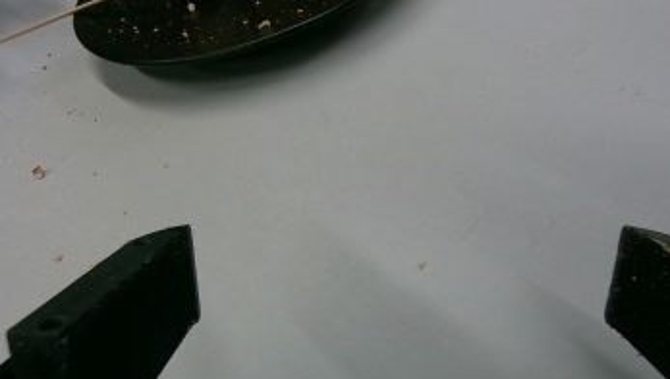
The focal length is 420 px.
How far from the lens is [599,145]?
13.7 centimetres

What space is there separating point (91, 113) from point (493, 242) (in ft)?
0.680

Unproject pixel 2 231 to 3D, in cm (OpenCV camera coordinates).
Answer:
(-13.9, 1.8, 18.5)

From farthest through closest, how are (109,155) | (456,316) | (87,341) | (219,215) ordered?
(109,155) → (219,215) → (456,316) → (87,341)

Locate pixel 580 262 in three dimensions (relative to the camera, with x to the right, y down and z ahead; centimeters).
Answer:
(7.1, 2.1, 11.6)

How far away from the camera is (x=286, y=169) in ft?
0.548

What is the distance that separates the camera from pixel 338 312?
4.93 inches

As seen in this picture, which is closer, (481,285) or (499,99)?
(481,285)

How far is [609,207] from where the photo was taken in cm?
12.3

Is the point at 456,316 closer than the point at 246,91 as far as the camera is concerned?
Yes

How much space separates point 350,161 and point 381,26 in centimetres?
8.9

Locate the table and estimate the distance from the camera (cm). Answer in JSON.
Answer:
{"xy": [456, 207], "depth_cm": 13.7}

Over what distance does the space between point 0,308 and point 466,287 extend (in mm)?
165

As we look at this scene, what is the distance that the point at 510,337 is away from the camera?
108mm

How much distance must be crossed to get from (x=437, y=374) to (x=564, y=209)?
65 millimetres

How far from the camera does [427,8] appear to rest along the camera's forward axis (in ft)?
0.692

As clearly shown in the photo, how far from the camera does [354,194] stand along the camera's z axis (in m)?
0.151

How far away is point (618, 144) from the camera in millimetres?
136
